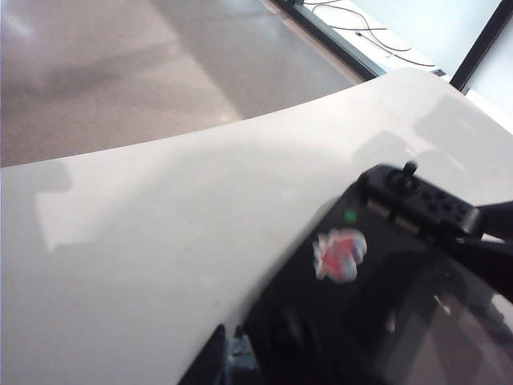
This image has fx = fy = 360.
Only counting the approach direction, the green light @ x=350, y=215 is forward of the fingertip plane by 19.0 cm.
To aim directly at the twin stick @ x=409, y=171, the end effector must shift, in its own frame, down.
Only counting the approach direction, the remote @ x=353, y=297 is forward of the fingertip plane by 12.5 cm.
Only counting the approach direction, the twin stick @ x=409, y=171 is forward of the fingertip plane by 22.9 cm.
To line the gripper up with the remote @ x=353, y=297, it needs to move 7.2 cm right.
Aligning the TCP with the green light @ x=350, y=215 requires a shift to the right.
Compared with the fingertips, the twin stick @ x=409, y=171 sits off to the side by 13.6 cm right.
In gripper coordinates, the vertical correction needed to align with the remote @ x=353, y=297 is 10.9 cm down.
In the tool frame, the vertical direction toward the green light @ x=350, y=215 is down.
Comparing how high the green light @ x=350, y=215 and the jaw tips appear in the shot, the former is higher.
